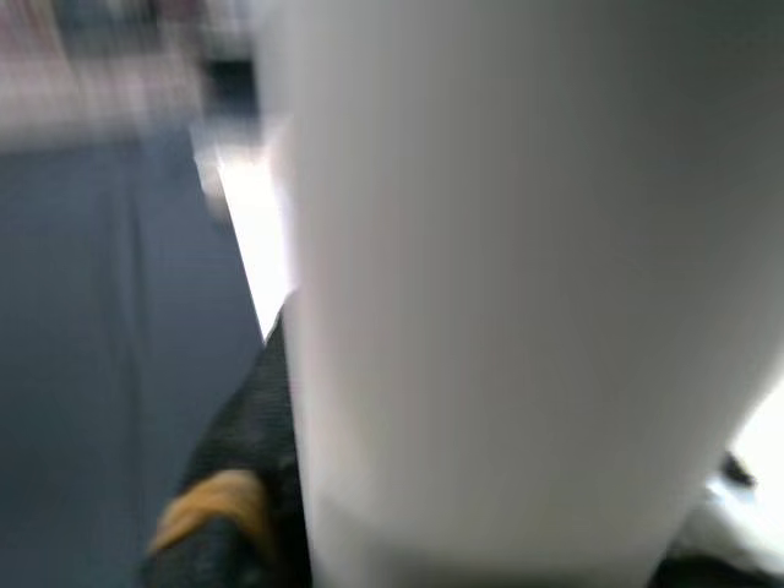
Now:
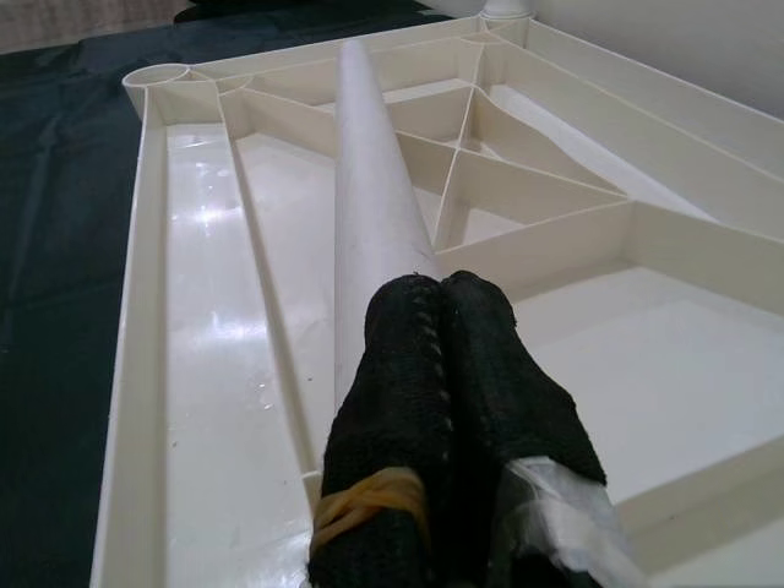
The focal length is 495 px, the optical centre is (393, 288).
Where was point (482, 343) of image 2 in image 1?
on the gripper
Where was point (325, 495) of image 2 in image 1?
on the gripper
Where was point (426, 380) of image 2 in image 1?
on the gripper
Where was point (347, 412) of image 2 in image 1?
on the gripper
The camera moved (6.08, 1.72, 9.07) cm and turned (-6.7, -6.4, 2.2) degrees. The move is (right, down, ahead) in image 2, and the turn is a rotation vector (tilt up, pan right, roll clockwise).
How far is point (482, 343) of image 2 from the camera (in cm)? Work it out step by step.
In image 1: it moves with the camera, so can't triangulate
Depth by eye ≈ 6.9 cm
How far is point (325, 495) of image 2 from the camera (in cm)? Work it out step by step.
In image 1: it moves with the camera, so can't triangulate
Depth by eye ≈ 5.9 cm
